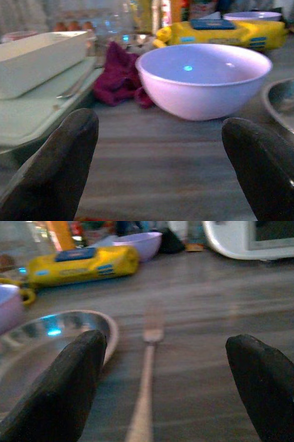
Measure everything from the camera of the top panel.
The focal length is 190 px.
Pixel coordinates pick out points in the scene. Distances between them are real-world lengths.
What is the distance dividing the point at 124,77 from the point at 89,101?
0.058 metres

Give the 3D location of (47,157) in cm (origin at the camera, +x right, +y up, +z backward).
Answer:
(-3.1, -1.5, -6.1)

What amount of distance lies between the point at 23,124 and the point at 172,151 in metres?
0.155

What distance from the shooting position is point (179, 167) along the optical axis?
0.559 ft

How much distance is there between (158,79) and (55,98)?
144 millimetres

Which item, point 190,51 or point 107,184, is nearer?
point 107,184

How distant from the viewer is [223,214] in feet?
0.442

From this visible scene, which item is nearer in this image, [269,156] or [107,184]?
[269,156]

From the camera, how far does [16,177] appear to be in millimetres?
58

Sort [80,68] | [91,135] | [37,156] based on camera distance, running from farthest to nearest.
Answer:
[80,68] > [91,135] > [37,156]

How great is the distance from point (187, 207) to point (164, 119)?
0.108 metres

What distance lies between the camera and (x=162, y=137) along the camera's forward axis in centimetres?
20.4

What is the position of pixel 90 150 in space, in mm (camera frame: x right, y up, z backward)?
(-25, -18, -87)

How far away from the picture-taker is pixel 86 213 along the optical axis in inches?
5.68

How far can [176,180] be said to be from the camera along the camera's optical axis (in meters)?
0.159

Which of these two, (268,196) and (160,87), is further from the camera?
(160,87)

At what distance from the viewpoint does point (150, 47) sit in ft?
1.369

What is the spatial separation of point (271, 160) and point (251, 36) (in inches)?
15.22

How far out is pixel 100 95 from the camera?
10.28 inches

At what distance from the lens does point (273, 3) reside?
0.568 metres

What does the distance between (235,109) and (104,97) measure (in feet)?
0.530

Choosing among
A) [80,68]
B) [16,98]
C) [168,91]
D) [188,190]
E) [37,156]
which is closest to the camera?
[37,156]

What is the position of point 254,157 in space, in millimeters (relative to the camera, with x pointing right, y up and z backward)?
(41, -18, -73)
